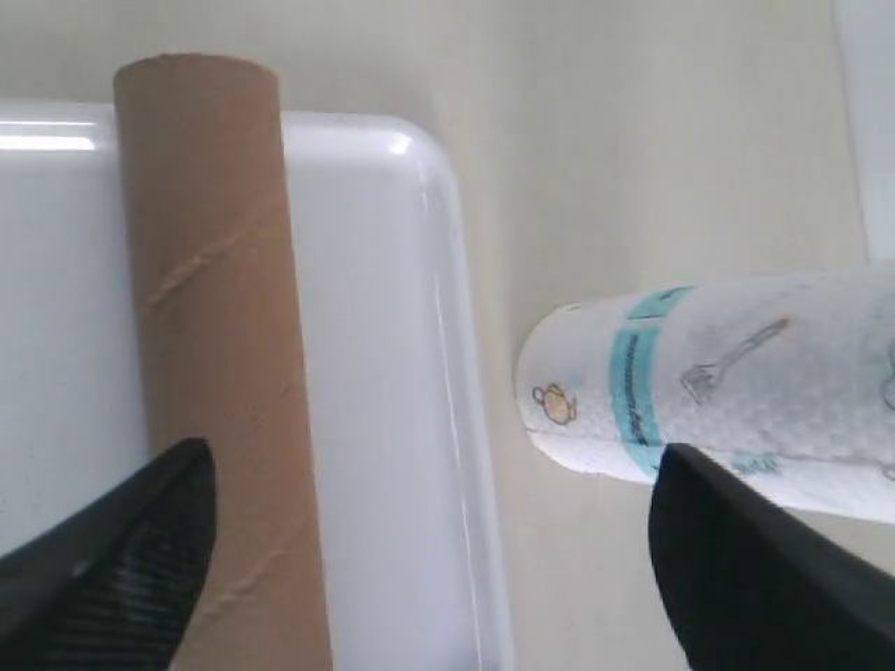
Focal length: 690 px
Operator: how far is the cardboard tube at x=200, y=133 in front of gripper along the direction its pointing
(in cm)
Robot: 10.2
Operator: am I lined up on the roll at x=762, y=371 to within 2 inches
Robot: no
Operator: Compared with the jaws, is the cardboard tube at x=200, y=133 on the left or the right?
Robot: left
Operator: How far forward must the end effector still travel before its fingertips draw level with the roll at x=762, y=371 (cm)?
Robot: 8.5
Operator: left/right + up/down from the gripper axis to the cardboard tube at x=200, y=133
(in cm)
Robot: 6.8 left, 4.9 up
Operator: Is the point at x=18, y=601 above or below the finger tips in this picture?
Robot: below
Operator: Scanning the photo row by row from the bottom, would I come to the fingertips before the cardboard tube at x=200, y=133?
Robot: yes
